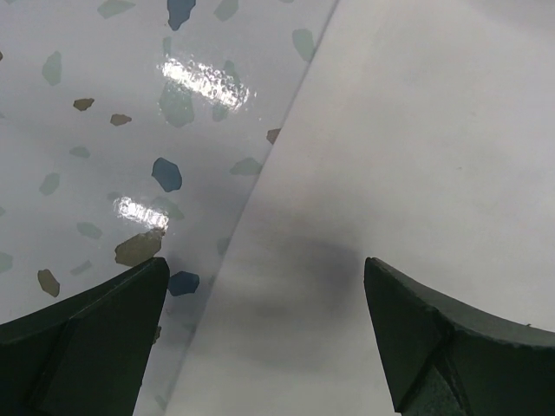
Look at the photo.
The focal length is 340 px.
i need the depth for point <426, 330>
Maybe 8.7cm.
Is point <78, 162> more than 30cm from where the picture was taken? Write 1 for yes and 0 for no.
0
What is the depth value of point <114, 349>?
Roughly 10.1cm.
